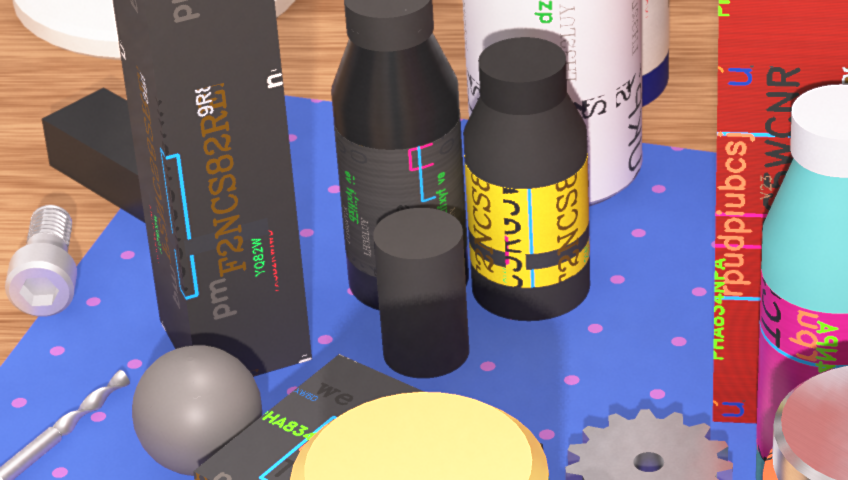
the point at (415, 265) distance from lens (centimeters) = 81.5
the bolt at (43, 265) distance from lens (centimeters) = 87.0
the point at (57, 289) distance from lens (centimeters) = 88.0
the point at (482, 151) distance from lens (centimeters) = 83.3
